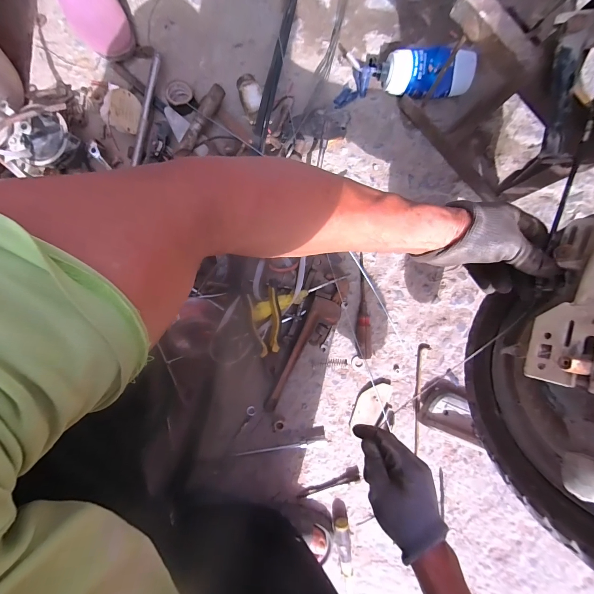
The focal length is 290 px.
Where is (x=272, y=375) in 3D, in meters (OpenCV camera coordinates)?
(-0.046, 0.145, 0.531)

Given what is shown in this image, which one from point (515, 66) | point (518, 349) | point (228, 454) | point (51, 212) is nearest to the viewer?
point (51, 212)

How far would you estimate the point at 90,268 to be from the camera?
0.12m

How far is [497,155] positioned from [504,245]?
1.449 feet

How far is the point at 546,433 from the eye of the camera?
0.31m

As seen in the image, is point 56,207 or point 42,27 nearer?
point 56,207

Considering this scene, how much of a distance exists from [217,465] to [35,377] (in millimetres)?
508

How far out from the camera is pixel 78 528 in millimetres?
128

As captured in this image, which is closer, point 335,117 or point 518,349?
point 518,349

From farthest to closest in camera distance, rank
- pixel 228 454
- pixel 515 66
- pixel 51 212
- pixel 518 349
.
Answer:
1. pixel 228 454
2. pixel 515 66
3. pixel 518 349
4. pixel 51 212

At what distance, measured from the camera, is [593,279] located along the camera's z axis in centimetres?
25.4

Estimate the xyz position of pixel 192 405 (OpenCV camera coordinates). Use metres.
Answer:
(-0.198, 0.206, 0.547)

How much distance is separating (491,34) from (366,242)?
13.88 inches

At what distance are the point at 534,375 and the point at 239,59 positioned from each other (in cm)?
70.9

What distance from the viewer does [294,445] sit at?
0.55m

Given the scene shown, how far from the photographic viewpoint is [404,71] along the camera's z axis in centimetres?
52.7

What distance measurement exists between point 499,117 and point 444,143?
5.31 inches

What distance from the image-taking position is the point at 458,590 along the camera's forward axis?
29.4 centimetres

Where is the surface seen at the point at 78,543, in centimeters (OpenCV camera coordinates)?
(-9.5, 10.7, 12.4)

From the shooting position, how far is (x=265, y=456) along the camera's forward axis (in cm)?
54.4

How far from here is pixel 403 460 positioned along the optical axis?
0.35m

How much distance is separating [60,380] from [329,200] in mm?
205

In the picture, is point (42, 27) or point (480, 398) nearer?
point (480, 398)
